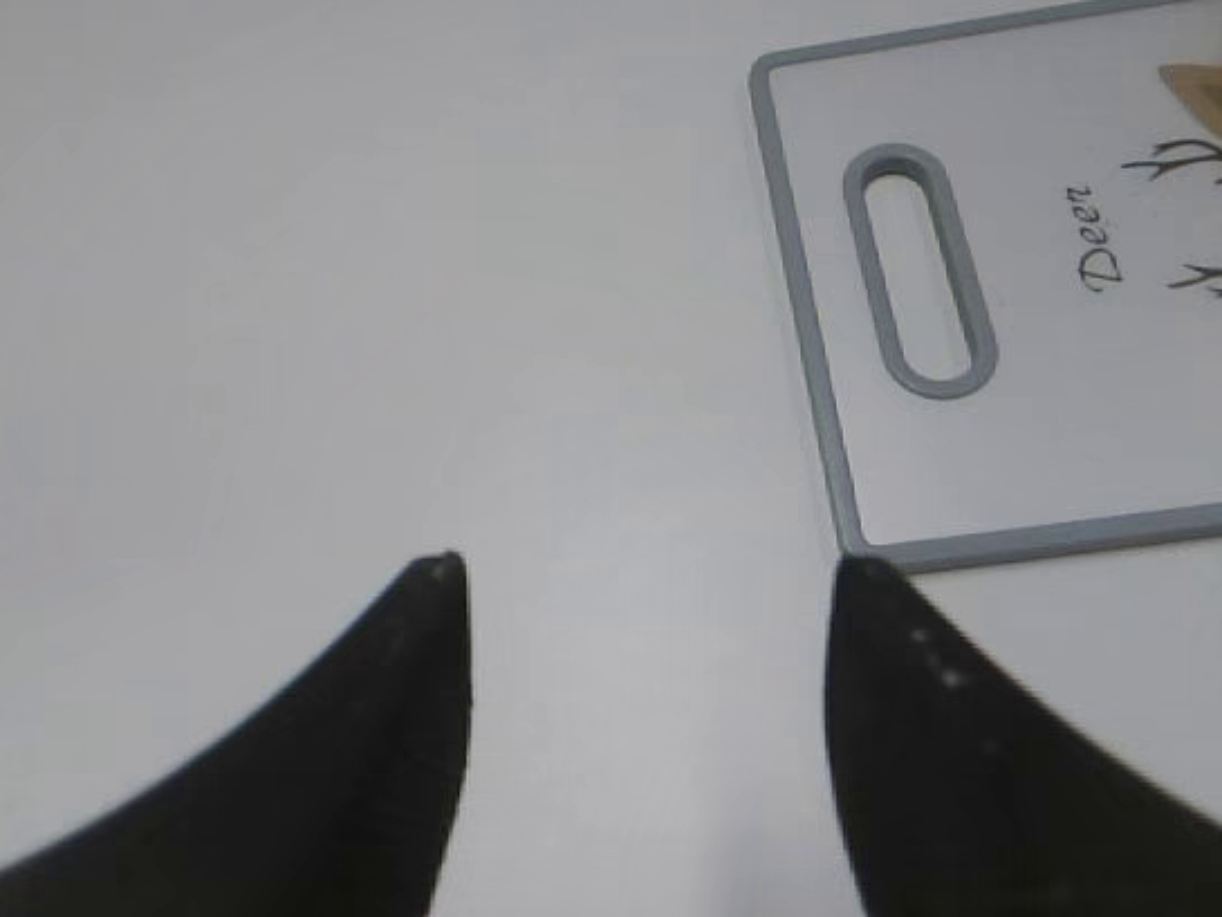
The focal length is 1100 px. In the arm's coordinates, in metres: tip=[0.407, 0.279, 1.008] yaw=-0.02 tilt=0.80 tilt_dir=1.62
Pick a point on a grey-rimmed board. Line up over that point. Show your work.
Grey-rimmed board: pixel (1135, 413)
Spot straight below the gripper: (690, 785)
Gap right in the image ≈ 0.153 m
Gap up in the image ≈ 0.118 m
Image right, in the arm's axes = (cos(yaw), sin(yaw)) = (cos(-0.02), sin(-0.02)) = (1.000, -0.020)
Image up, in the arm's axes = (-sin(yaw), cos(yaw)) = (0.020, 1.000)
Move = gap right × image right + gap up × image up = 0.153 × (1.000, -0.020) + 0.118 × (0.020, 1.000) = (0.155, 0.115) m
Target = tip + move = (0.407, 0.279) + (0.155, 0.115) = (0.562, 0.394) m
Distance to move = √(0.155² + 0.115²) = 0.193 m
Already lined up (within 0.02 m)? 0.193 ≥ 0.02, so no
